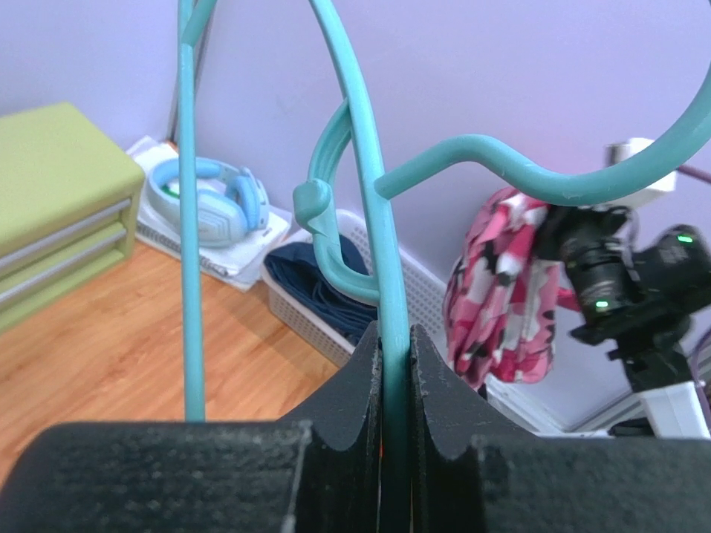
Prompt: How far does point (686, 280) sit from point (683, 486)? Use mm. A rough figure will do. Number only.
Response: 429

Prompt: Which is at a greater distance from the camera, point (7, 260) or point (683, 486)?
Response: point (7, 260)

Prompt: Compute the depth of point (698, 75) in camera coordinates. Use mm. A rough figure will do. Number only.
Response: 568

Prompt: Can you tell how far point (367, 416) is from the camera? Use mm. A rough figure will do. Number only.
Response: 79

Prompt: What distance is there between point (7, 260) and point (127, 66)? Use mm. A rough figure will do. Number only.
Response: 414

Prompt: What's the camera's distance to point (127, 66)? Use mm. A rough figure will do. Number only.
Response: 838

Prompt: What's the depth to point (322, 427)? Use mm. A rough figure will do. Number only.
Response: 72

